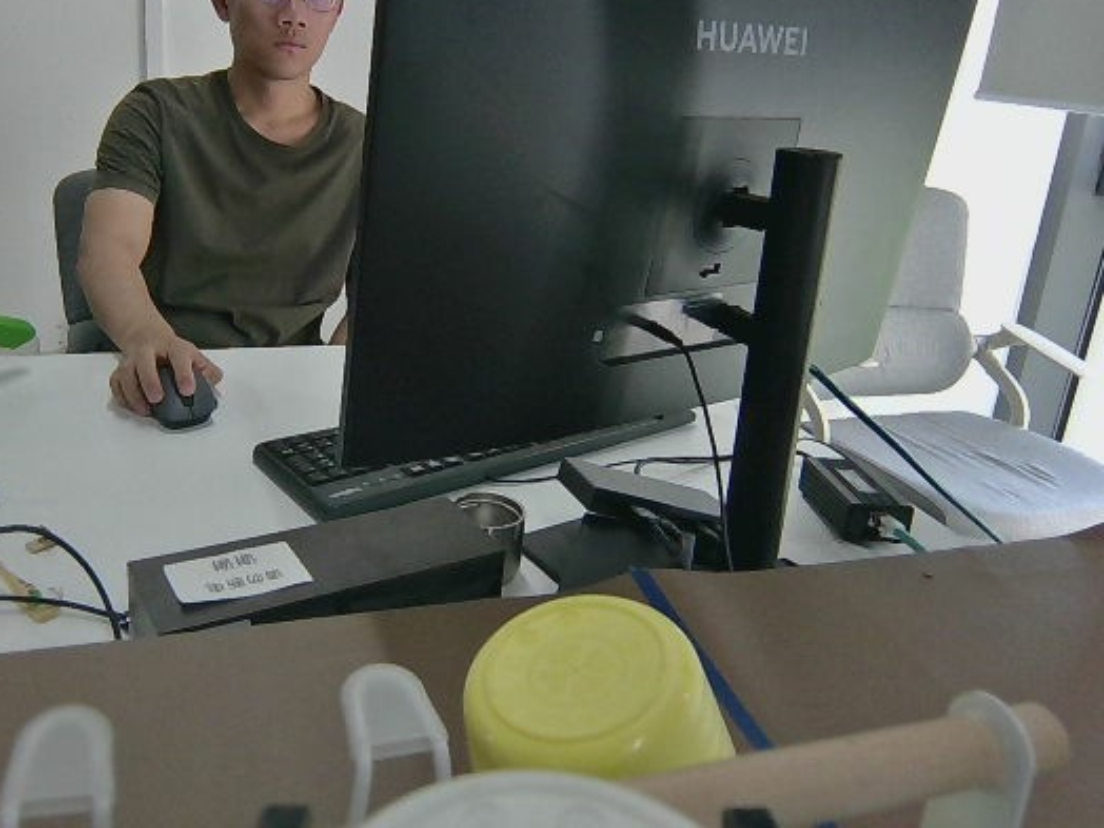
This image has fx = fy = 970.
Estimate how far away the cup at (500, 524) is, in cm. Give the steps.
True size: about 5.8 cm
Edges: (482, 492), (519, 558)
Size in the image = sqrt((519 - 482)^2 + (558 - 492)^2) = 76 px
Distance = focal length * true size / size in the image = 970 * 5.8 / 76 = 74.0 cm
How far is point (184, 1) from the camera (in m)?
2.167
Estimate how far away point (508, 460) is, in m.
0.883
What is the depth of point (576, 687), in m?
0.224
